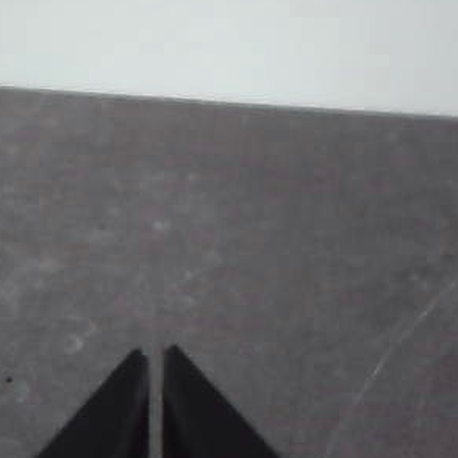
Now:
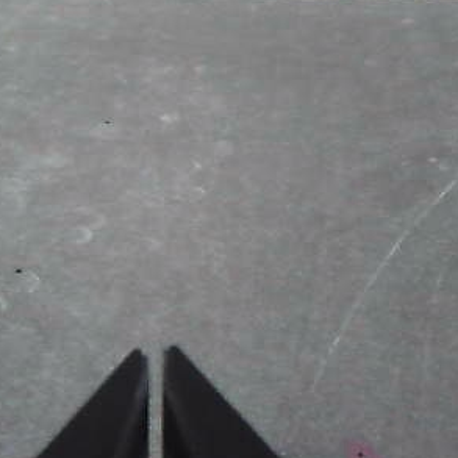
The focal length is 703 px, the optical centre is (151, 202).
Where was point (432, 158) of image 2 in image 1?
[414, 276]
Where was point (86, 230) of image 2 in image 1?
[77, 339]
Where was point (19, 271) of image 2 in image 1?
[9, 380]
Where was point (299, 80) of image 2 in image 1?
[287, 192]
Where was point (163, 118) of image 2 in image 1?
[155, 225]
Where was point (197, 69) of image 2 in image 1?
[189, 177]
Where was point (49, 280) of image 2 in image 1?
[38, 391]
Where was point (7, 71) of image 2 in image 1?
[6, 173]
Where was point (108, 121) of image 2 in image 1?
[102, 227]
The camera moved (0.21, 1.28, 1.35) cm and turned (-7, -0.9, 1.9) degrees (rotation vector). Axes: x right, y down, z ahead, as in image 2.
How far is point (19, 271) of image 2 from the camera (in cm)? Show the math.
In image 1: (9, 380)
Lens distortion: small
With the camera's turn undone = (9, 380) rotated by (7, 0.9, -1.9) degrees = (28, 295)
Shift in y = 295 − 271 = 24 px
Pixels from centre = 295 − 202 = 93 px
Depth = (focal length × move down − pixels from centre × move ahead) / shift = (703 × 1.28 − 93 × 1.35) / 24 = (899.84 − 125.55) / 24 = 774.29 / 24 = 32.3 cm
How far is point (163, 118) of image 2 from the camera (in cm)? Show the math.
In image 1: (155, 225)
Lens distortion: small
With the camera's turn undone = (155, 225) rotated by (7, 0.9, -1.9) degrees = (165, 139)
Shift in y = 139 − 118 = 21 px
Pixels from centre = 139 − 202 = -63 px
Depth = (focal length × move down − pixels from centre × move ahead) / shift = (703 × 1.28 − (-63) × 1.35) / 21 = (899.84 − (-85.05)) / 21 = 984.89 / 21 = 46.9 cm
